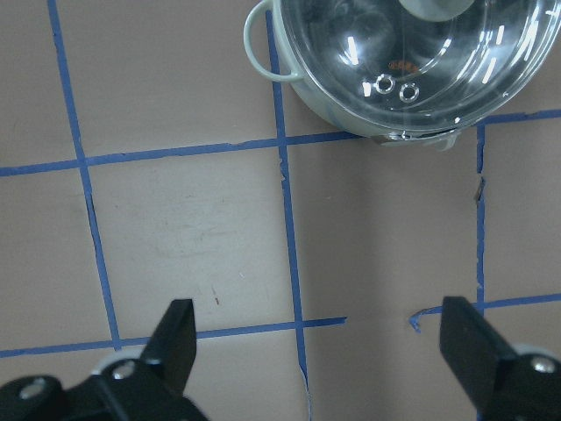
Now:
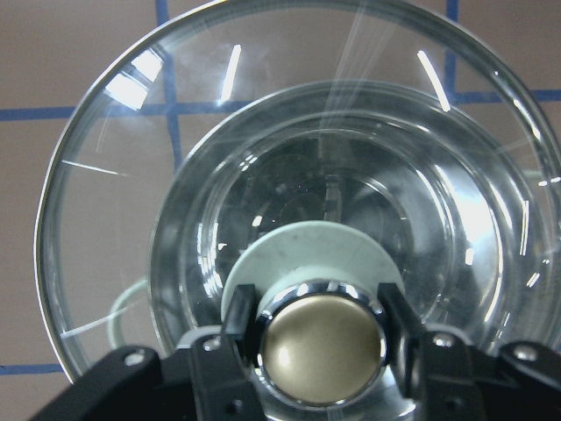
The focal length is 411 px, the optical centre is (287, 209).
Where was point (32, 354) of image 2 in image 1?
[149, 141]
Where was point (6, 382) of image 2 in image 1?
[127, 168]
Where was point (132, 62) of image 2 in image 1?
out of view
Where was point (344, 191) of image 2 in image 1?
out of view
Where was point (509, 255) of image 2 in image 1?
out of view
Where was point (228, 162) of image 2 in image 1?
out of view
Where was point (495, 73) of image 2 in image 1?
out of view
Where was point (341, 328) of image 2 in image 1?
out of view
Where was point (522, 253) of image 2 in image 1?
out of view
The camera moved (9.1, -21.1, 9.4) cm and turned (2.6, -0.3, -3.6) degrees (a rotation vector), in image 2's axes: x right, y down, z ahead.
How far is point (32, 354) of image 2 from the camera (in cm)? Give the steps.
In image 1: (149, 141)
Lens distortion: small
With the camera's turn undone = (149, 141) rotated by (-2.6, 0.3, 3.6) degrees = (156, 152)
Parallax in y = 152 - 354 = -202 px
Pixels from centre = 152 - 209 = -57 px
Depth = (focal length * move down - pixels from centre * move ahead) / parallax = (411 * (-21.1) - (-57) * 9.4) / (-202) = (-8672.1 - (-535.8)) / (-202) = -8136.3 / (-202) = 40.3 cm
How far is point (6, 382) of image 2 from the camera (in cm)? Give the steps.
In image 1: (127, 168)
Lens distortion: small
With the camera's turn undone = (127, 168) rotated by (-2.6, 0.3, 3.6) degrees = (132, 177)
Parallax in y = 177 - 382 = -205 px
Pixels from centre = 177 - 209 = -32 px
Depth = (focal length * move down - pixels from centre * move ahead) / parallax = (411 * (-21.1) - (-32) * 9.4) / (-205) = (-8672.1 - (-300.8)) / (-205) = -8371.3 / (-205) = 40.8 cm
